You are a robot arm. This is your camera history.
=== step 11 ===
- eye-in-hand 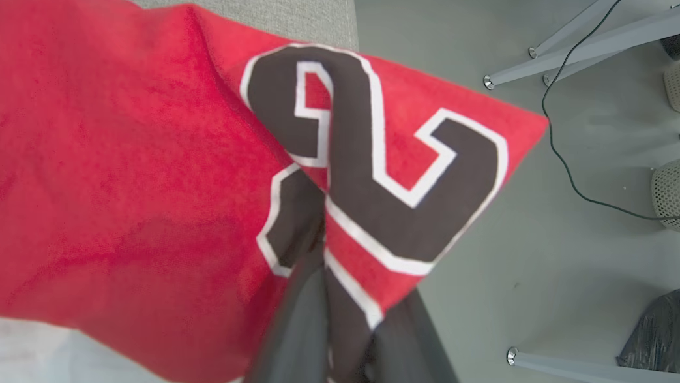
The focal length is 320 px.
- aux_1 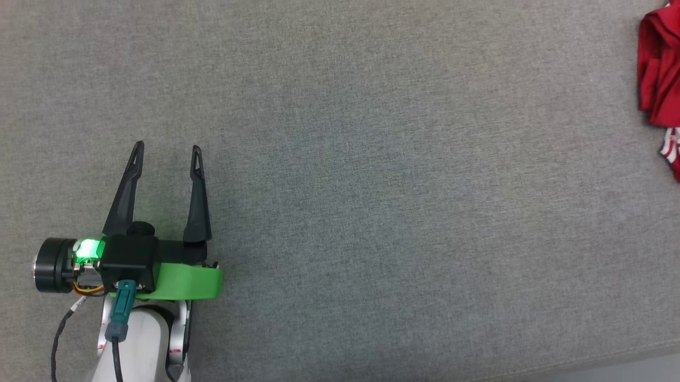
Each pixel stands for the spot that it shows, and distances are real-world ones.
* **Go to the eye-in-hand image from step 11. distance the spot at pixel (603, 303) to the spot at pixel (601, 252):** 15 cm
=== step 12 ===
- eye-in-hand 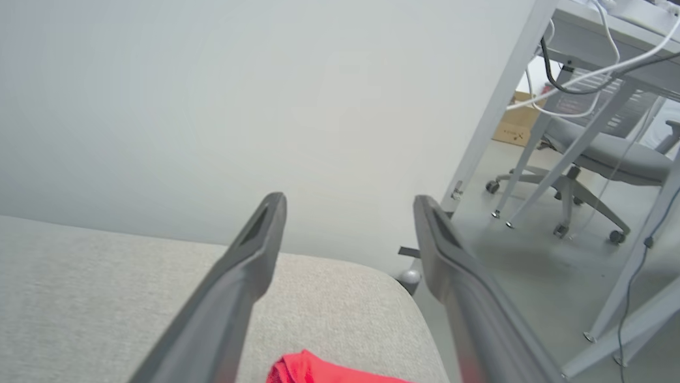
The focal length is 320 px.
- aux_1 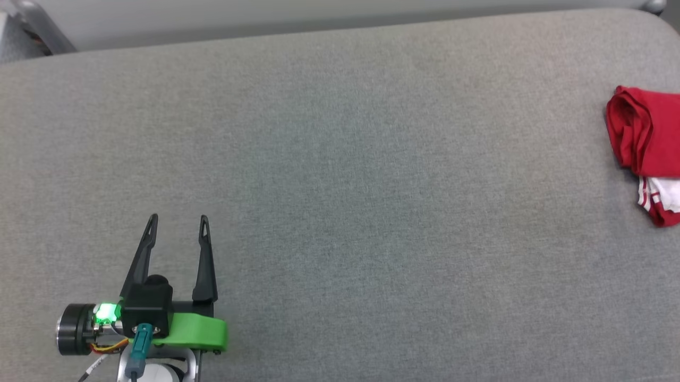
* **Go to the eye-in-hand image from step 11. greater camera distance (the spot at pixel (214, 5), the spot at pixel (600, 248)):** the spot at pixel (600, 248)
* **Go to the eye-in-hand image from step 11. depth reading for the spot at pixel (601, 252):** 95 cm
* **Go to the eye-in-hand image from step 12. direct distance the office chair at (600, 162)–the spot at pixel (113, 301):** 159 cm
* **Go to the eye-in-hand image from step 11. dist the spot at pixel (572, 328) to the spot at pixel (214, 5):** 110 cm
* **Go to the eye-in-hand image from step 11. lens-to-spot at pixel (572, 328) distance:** 87 cm
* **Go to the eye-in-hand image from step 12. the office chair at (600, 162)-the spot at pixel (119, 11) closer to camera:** the spot at pixel (119, 11)
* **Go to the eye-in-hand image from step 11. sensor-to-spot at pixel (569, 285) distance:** 90 cm
